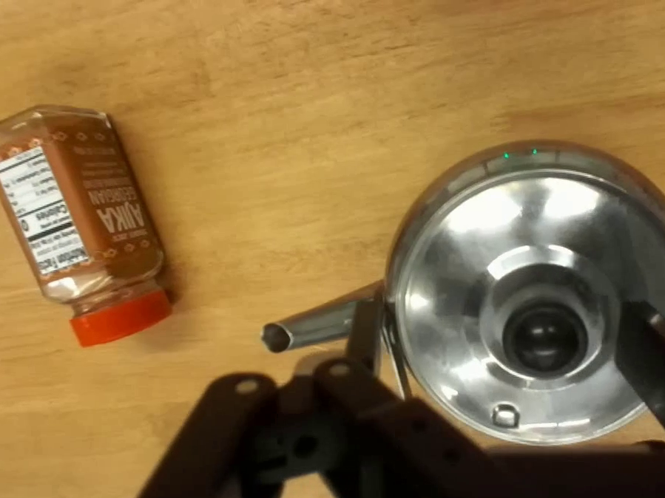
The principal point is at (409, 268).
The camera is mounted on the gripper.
Please state where the spice jar is relative to the camera as three numbers (x, y, z) in centimetres, using axes x right, y down, z forward.
=> (-15.4, -5.2, 23.3)
Using the camera axes x right, y down, z forward, what are the x, y, z coordinates of the dark round knob in centimetres?
=> (3.9, 1.9, 15.6)
The camera defines the axes x right, y down, z forward. What's the position of the lid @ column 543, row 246 relative to it in centimetres?
=> (4.0, -0.7, 16.3)
